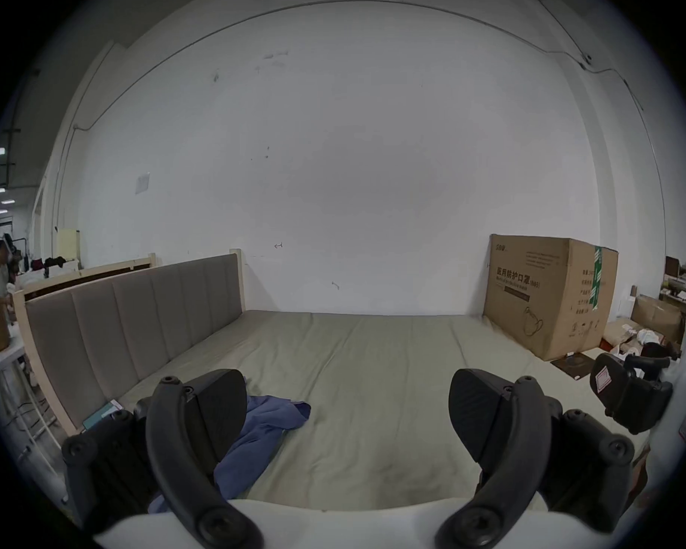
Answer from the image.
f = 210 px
[request] Can you tell how far the point at column 333, row 268 is from the camera? [centimetres] Leave out the unit.
[reply] 118.2
[request] Figure out whether the point at column 418, row 172 or the point at column 300, row 452 is nearer the camera.
[reply] point at column 300, row 452
[request] Distance of the point at column 257, row 133 relative to the point at column 300, row 452? [centimetres] Leave out the unit.
[reply] 151.9
[request] From where this photo was taken, how far away is the point at column 331, row 258? [centimetres] Leave out the unit.
[reply] 117.4
[request] Give me the depth of the point at column 372, row 265. [centimetres] Leave out the unit.
[reply] 116.3
[request] Give me the depth of the point at column 257, row 133. [centimetres] Leave out the unit.
[reply] 107.4
[request] what depth is the point at column 461, row 178 at
[centimetres] Leave out the unit.
[reply] 102.8
[request] Q: distance between the point at column 331, row 258 and the point at column 418, row 172? [centimetres] Leave out the unit.
[reply] 69.0
